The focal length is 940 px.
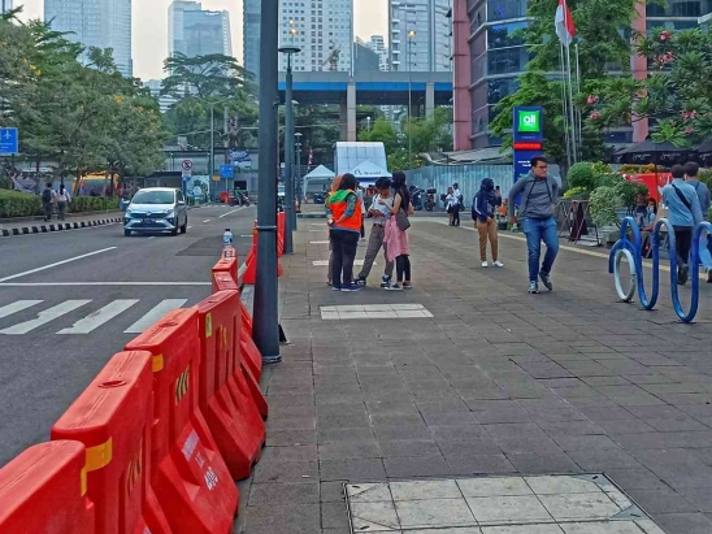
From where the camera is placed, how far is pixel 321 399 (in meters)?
6.72

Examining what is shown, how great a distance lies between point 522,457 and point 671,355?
11.5 ft

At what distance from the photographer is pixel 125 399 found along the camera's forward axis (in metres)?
2.79

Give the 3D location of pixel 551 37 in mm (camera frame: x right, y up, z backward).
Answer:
(7084, 8332, -33542)

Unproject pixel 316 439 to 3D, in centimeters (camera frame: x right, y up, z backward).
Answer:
(-24, -104, -567)

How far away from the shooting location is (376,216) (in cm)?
1350

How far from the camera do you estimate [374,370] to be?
25.1 feet

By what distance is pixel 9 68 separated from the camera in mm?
34693

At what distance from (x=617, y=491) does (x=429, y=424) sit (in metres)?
1.61

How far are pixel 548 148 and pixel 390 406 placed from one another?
96.1ft

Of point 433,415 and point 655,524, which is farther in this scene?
point 433,415

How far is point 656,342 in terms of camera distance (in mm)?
8829

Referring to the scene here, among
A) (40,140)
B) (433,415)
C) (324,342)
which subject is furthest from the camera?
(40,140)

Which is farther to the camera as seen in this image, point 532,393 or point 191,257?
point 191,257

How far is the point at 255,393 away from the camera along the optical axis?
20.3 ft

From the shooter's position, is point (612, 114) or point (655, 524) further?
point (612, 114)

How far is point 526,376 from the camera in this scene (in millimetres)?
7359

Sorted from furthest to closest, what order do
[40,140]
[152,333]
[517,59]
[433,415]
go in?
[517,59] > [40,140] > [433,415] > [152,333]

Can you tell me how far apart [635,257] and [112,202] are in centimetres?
5130

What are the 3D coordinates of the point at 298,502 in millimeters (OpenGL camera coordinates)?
(-278, -1138, -4586)

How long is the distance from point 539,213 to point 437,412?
273 inches

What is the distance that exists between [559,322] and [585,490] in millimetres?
5688

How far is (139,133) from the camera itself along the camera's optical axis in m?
60.8
